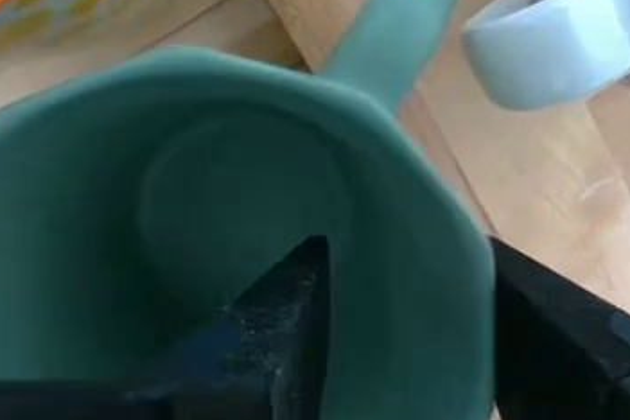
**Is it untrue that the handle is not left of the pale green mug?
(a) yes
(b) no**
(b) no

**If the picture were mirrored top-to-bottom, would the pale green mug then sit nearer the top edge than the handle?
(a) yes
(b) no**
(a) yes

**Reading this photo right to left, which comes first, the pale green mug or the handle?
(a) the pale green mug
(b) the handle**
(b) the handle

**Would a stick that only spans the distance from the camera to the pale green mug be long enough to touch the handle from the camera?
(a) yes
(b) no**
(a) yes

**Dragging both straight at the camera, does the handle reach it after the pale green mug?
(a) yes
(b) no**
(b) no

